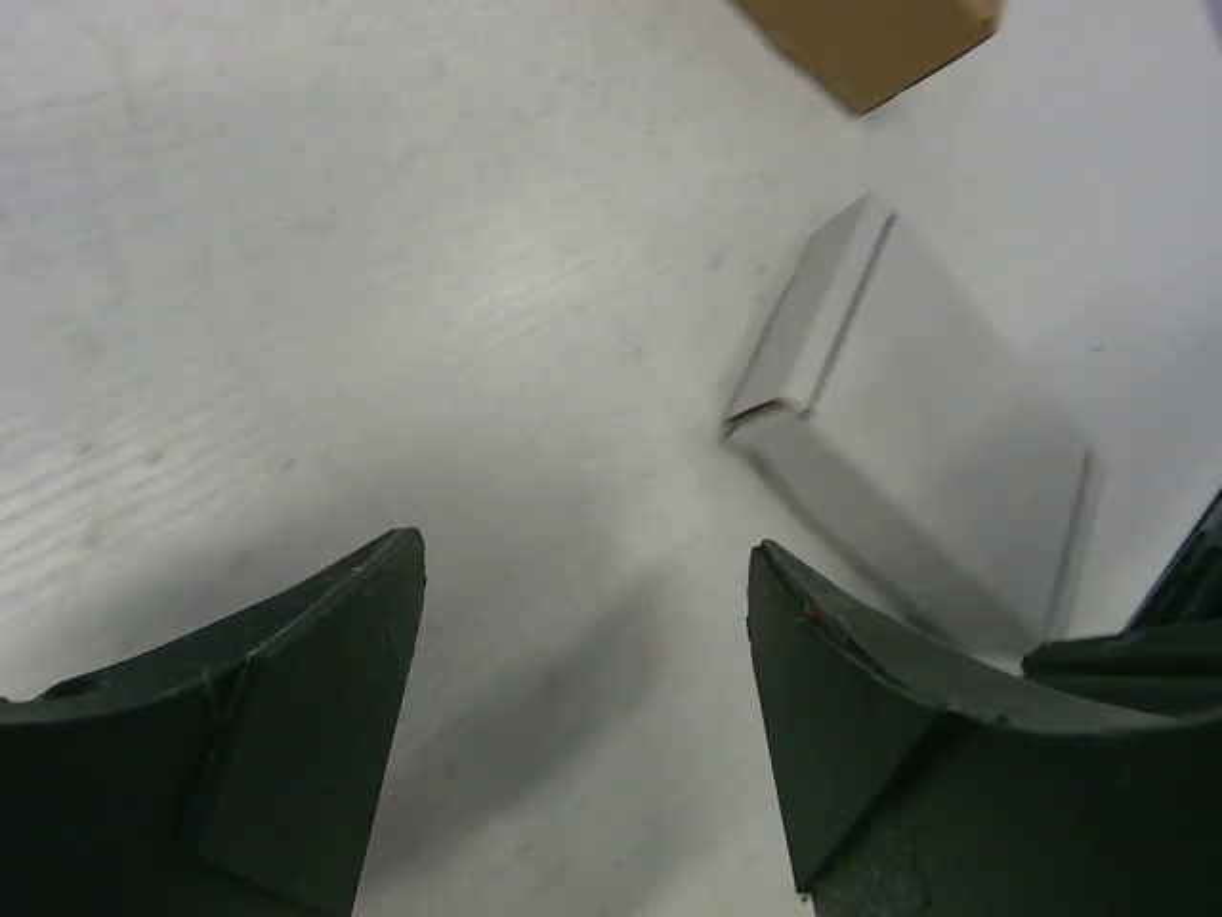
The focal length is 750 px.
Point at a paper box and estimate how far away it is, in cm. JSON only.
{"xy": [888, 411], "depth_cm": 19.9}
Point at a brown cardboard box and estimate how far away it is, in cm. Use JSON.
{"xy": [867, 48], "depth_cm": 22.9}
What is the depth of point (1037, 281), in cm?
30.6
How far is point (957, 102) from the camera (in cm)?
29.4
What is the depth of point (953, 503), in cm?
20.9
